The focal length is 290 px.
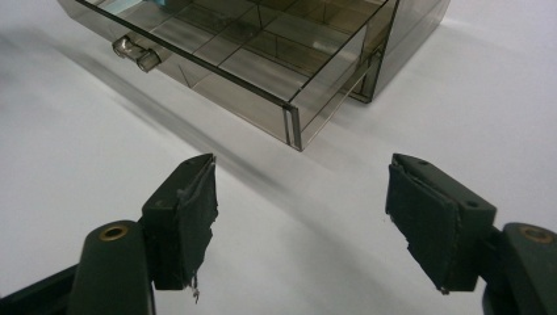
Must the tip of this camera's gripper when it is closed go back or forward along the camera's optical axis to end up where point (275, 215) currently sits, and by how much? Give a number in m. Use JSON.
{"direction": "forward", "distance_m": 0.037}

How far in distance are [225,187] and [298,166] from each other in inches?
1.72

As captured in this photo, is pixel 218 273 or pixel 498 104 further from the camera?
pixel 498 104

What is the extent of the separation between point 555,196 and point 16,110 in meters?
0.343

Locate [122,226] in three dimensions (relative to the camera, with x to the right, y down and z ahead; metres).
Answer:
(-0.036, 0.016, 0.066)

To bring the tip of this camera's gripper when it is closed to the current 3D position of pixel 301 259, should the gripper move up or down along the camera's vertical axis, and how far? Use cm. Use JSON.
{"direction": "down", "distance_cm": 4.2}

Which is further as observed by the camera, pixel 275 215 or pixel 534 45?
pixel 534 45

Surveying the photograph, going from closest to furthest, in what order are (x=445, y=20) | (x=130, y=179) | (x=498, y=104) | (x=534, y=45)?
(x=130, y=179), (x=498, y=104), (x=534, y=45), (x=445, y=20)

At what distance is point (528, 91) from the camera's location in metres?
0.195

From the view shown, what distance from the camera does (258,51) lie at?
9.21 inches

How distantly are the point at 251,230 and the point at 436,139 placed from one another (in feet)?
0.405

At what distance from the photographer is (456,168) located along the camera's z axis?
161mm

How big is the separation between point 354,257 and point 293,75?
0.138 m

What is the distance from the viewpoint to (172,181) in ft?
0.254

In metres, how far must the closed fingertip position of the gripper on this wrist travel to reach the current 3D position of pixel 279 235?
0.045

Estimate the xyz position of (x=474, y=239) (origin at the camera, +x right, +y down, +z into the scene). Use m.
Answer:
(0.045, 0.019, 0.065)

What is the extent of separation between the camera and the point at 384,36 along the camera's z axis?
153 millimetres

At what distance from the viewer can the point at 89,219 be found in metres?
0.152

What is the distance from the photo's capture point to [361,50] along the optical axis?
0.482 ft

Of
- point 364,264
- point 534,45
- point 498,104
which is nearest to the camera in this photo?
point 364,264

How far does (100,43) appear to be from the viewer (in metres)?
0.255

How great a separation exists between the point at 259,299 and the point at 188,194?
7.7 cm

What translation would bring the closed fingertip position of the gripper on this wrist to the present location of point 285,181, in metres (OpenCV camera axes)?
(-0.004, 0.007, 0.049)

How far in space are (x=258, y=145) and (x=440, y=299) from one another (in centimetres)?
12.1

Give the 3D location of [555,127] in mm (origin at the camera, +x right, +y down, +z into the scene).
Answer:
(170, -18, 175)

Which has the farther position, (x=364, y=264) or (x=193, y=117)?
(x=193, y=117)

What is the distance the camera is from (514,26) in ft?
0.795
